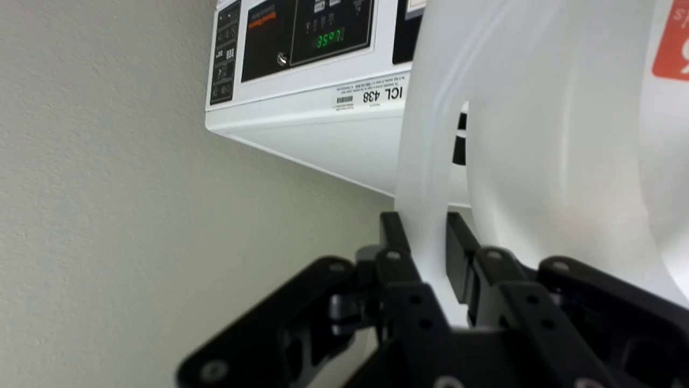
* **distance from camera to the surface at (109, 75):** 759 mm
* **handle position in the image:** (426, 177)
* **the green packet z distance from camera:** Not in frame
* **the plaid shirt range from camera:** Not found
